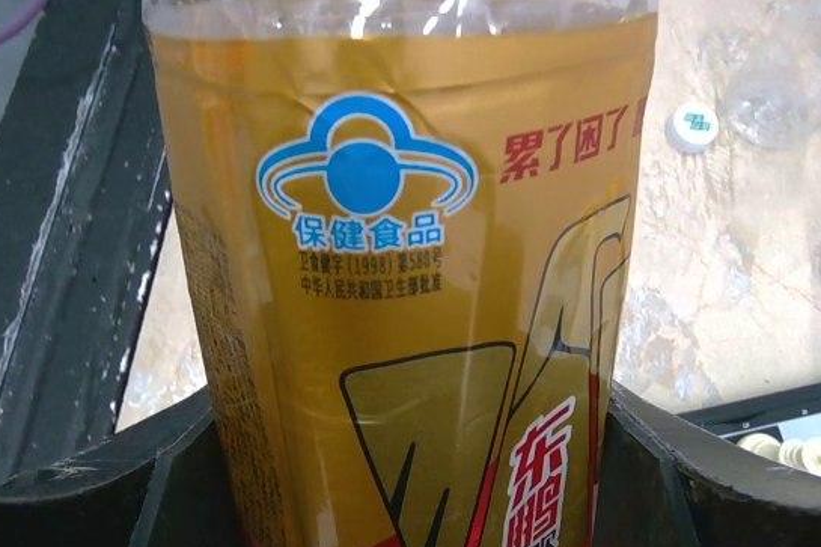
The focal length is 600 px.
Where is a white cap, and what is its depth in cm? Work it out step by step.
Position in the image: (692, 125)
Opposite edges: (674, 146), (712, 108)
Span in the image = sqrt((712 - 674)**2 + (146 - 108)**2) = 54 px
Real span ~ 3.5 cm
Distance from the camera = focal length * real span / span in the image = 600 * 3.5 / 54 = 38.9 cm
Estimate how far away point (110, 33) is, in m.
0.378
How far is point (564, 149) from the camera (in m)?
0.064
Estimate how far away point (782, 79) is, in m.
0.344
